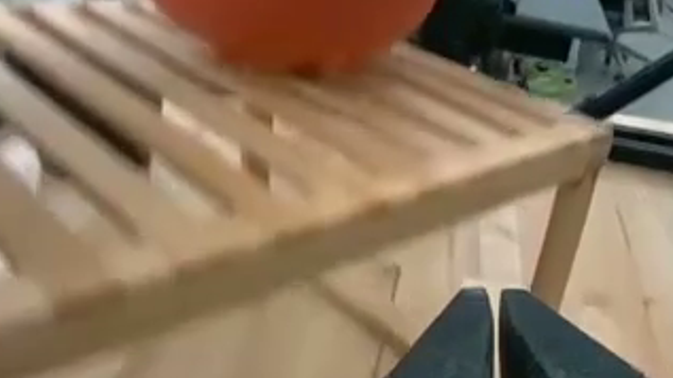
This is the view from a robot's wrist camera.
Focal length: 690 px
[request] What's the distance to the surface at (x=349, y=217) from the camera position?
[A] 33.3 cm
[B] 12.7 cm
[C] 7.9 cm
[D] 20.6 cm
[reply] D
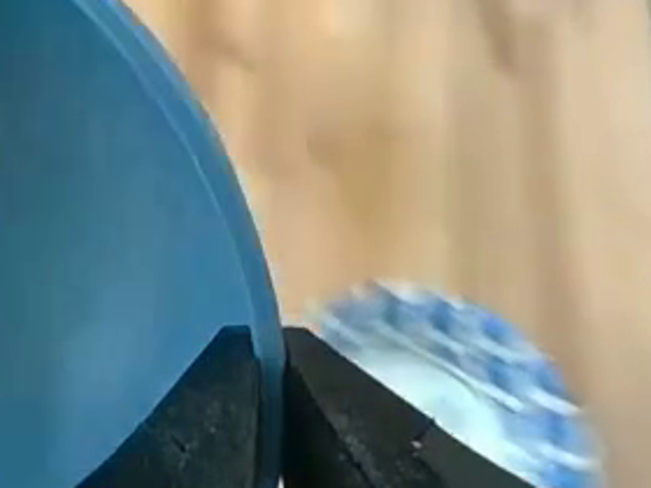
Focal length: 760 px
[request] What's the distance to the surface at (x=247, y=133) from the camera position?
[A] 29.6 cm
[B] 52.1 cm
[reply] B
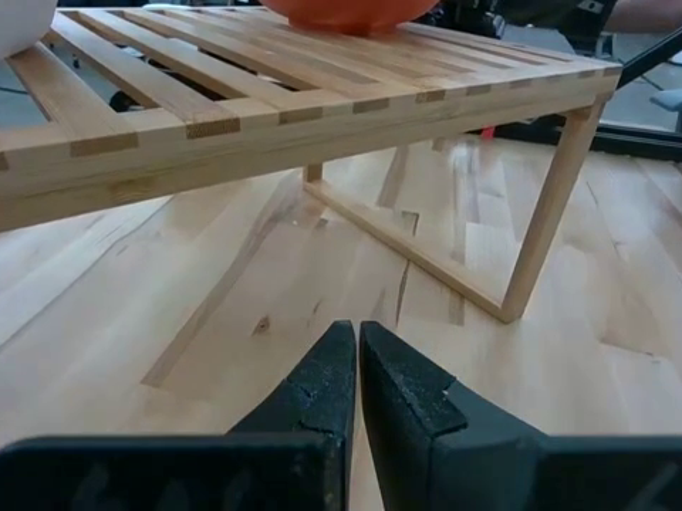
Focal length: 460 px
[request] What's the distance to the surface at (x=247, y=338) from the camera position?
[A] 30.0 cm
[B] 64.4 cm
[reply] A
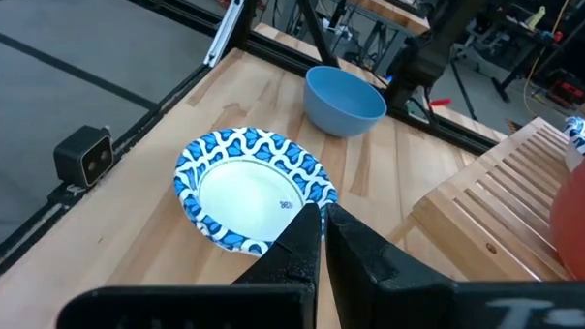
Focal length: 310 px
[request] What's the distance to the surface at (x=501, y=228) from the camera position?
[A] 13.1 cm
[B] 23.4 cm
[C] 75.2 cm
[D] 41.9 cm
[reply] B
